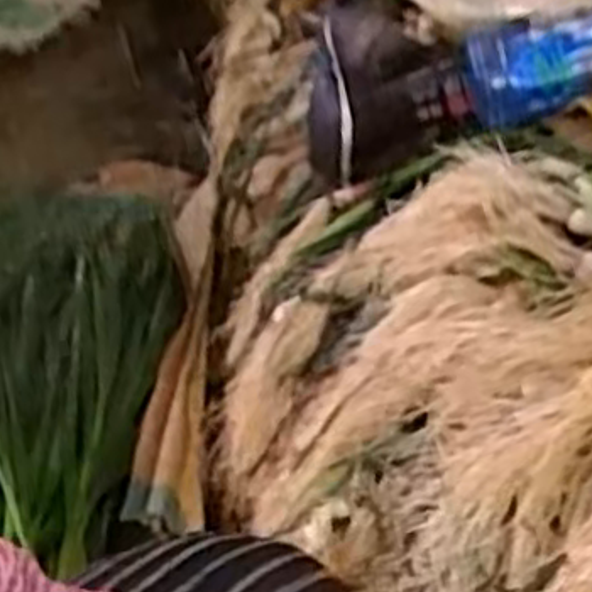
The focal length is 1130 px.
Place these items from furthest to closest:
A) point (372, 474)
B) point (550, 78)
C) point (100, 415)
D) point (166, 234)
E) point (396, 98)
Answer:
point (166, 234)
point (100, 415)
point (396, 98)
point (550, 78)
point (372, 474)

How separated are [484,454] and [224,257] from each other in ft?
1.482

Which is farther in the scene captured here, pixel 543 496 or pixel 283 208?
pixel 283 208

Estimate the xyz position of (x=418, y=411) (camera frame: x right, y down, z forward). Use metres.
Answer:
(0.072, 0.068, 0.662)

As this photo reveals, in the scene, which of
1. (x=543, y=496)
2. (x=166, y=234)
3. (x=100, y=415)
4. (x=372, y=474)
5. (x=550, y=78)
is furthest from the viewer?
(x=166, y=234)

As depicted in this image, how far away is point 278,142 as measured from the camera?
3.186 feet

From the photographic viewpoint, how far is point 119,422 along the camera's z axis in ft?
3.441

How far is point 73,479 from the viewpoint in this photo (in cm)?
92.6

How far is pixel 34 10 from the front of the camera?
5.231 feet

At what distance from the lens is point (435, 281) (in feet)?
2.290

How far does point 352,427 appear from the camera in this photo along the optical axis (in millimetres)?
704

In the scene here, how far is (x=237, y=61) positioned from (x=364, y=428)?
1.639 ft

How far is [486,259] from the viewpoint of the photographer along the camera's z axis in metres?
0.687

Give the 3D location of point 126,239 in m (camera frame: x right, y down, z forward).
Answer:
(-0.183, -0.061, 1.219)

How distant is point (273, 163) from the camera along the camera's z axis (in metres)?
0.979

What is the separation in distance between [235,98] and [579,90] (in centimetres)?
38.8

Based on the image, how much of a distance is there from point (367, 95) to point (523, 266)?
0.861ft

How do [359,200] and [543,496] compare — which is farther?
[359,200]

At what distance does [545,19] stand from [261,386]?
0.328 metres

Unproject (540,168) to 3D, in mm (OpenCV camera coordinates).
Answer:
(153, -80, 711)

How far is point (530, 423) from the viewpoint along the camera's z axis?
0.579 m

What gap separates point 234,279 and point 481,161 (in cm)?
30.8

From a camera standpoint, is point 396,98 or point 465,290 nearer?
point 465,290
